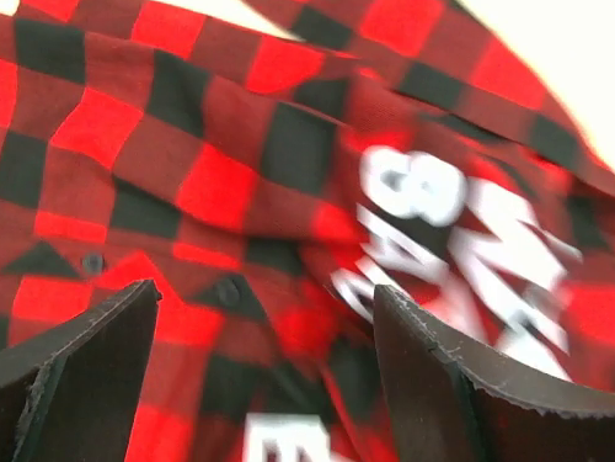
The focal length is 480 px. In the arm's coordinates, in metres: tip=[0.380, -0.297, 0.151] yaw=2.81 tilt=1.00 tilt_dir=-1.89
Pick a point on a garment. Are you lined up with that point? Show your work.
Garment: at (129, 139)
Spot straight below the gripper: (275, 293)
Offset right in the image: about -0.082 m
Offset up in the image: about 0.084 m
Image right, in the arm's axes = (cos(yaw), sin(yaw)) = (cos(2.81), sin(2.81)) = (-0.946, 0.326)
Image up, in the arm's axes = (-sin(yaw), cos(yaw)) = (-0.326, -0.946)
Move = offset right * image right + offset up * image up = -0.082 * (-0.946, 0.326) + 0.084 * (-0.326, -0.946) = (0.050, -0.106) m
New position = tip + move = (0.380, -0.297) + (0.050, -0.106) = (0.430, -0.403) m
Distance to move = sqrt(0.050^2 + (-0.106)^2) = 0.117 m
Lined up (within 0.02 m)? 0.117 >= 0.02, so no
